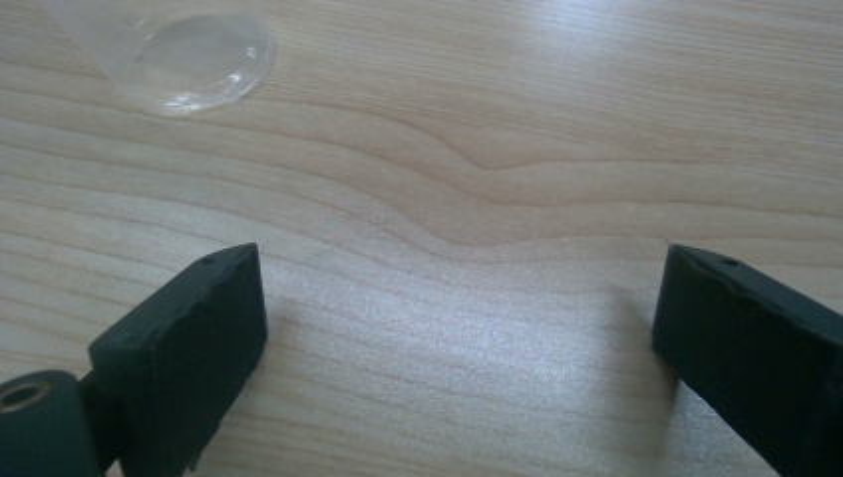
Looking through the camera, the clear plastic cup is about 5.5 inches away.
